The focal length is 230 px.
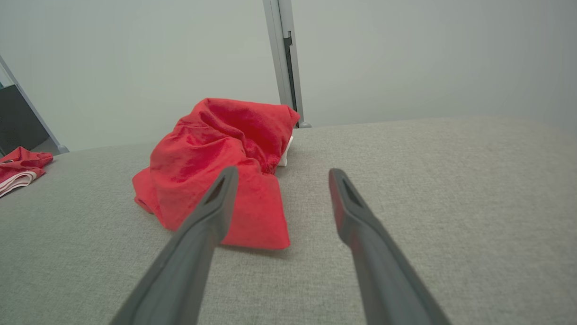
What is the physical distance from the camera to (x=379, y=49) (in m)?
0.568

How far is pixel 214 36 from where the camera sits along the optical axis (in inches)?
23.72

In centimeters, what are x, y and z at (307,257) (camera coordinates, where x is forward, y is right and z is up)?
(19.0, 1.5, -7.8)

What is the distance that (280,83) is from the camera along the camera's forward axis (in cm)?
65.1

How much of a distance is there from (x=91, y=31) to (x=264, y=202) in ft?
2.707

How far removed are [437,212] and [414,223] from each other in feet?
0.087

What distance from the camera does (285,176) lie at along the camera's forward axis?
0.283 meters

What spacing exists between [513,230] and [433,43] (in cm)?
52.0

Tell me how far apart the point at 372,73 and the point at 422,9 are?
0.167 meters

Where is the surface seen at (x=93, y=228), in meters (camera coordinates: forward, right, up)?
(0.254, -0.222, -0.075)

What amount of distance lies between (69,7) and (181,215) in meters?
0.820

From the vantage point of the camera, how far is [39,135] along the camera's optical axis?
1596 mm

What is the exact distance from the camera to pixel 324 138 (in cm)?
36.4

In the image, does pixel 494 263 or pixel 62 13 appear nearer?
pixel 494 263

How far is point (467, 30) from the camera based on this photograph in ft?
1.695

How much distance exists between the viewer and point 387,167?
272 mm

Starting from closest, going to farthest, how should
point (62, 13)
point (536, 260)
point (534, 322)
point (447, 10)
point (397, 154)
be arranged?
point (534, 322) → point (536, 260) → point (397, 154) → point (447, 10) → point (62, 13)

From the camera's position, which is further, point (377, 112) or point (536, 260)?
point (377, 112)

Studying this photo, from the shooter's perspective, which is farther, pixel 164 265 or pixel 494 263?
pixel 494 263

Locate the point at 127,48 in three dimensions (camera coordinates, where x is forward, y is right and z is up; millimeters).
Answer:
(649, -469, 332)

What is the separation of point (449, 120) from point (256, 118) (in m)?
0.327

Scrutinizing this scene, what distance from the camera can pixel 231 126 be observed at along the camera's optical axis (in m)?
0.231

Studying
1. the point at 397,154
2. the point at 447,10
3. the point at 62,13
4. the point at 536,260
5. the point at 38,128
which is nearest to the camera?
the point at 536,260
